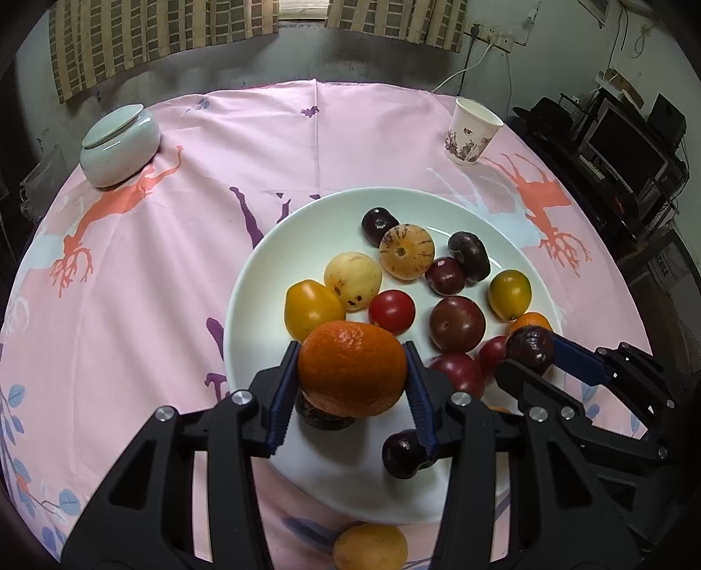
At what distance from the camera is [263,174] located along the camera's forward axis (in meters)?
0.273

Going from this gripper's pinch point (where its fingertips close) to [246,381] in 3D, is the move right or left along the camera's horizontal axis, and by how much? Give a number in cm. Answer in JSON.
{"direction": "left", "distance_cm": 6.0}

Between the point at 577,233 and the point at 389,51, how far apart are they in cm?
89.6

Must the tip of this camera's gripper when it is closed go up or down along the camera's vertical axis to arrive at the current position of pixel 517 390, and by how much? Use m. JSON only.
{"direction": "down", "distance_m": 0.021}

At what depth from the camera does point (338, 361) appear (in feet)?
0.316

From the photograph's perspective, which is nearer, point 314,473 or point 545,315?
point 314,473

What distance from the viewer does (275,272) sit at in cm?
18.4

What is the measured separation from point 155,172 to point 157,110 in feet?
0.883

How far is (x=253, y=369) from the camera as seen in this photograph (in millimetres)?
149

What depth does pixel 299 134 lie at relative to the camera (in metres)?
0.325

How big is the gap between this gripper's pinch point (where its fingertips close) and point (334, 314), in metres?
0.035

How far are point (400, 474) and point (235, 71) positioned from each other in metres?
1.102

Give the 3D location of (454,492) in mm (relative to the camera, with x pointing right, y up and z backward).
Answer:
(24, -49, -44)

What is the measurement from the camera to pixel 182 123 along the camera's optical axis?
333 millimetres

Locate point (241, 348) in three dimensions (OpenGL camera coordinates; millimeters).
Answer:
(-65, -42, -148)

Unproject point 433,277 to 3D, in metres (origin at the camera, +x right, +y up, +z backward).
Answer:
(0.063, 0.001, -0.198)

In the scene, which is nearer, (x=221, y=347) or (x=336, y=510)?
(x=336, y=510)

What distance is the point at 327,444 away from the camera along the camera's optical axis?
0.141m

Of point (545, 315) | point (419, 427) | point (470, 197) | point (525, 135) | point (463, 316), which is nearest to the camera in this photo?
point (419, 427)

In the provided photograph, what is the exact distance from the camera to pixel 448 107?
0.441m

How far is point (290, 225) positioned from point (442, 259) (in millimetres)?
119

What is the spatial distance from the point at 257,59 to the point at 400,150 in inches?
30.66

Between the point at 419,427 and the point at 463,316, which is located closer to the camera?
the point at 419,427

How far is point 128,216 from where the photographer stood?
0.223m

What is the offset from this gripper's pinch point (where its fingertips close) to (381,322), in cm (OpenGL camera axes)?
(2.0, 0.7, -3.9)

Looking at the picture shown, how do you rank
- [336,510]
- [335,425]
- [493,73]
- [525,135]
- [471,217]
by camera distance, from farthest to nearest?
[525,135] → [493,73] → [471,217] → [335,425] → [336,510]

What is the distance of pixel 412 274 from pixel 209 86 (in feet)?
3.365
